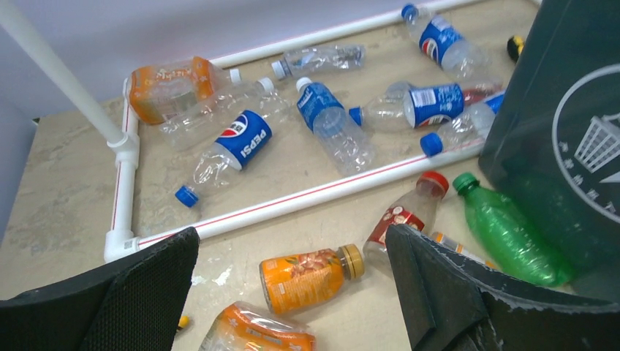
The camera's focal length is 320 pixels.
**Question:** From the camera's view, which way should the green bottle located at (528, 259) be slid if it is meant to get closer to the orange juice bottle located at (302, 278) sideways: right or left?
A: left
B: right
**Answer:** A

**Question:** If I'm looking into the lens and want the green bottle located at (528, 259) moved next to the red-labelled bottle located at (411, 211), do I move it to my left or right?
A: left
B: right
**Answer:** B

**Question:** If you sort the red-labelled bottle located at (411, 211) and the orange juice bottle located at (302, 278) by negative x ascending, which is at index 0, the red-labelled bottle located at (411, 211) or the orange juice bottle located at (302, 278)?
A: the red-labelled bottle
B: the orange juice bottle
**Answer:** A

